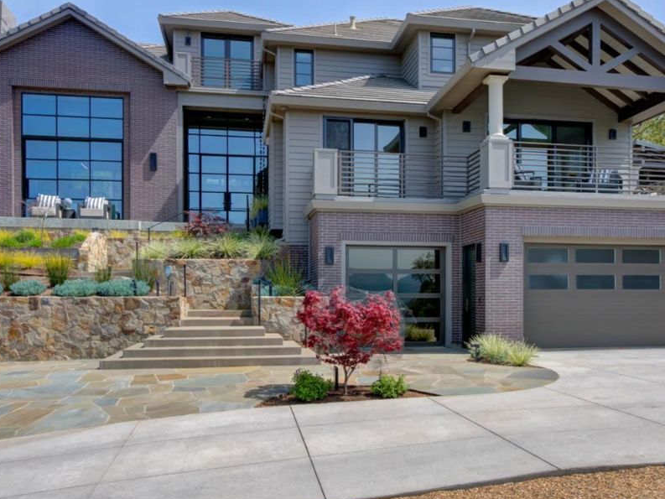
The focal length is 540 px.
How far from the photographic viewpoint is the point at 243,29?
19307mm

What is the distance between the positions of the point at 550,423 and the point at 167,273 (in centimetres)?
887

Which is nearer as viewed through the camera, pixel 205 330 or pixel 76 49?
pixel 205 330

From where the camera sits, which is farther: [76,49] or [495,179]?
[76,49]

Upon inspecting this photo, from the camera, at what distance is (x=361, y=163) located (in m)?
14.1

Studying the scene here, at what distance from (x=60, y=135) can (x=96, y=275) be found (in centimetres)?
745

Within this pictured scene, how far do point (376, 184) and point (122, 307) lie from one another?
619cm

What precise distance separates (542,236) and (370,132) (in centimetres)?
556

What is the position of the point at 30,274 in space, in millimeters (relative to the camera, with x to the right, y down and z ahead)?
(-6852, 553, 12925)

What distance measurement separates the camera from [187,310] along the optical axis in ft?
40.9

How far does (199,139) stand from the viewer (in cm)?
2014

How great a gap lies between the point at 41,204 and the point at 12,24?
30.5 ft

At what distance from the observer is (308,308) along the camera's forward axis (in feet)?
25.2

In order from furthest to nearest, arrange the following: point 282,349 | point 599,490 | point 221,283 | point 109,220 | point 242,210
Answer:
1. point 242,210
2. point 109,220
3. point 221,283
4. point 282,349
5. point 599,490

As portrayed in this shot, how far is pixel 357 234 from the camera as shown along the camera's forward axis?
12.4 metres

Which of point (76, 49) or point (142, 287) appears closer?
point (142, 287)

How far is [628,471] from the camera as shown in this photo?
4.63 meters

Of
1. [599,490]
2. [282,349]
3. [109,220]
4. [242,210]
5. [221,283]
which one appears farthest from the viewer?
[242,210]

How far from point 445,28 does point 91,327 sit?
12298 mm

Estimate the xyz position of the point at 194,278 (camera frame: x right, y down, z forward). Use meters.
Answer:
(-3.19, 0.67, 13.01)

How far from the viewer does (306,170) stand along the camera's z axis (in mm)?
14622

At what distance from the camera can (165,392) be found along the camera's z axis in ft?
27.2

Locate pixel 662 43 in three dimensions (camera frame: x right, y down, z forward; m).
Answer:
(7.60, -4.75, 11.81)
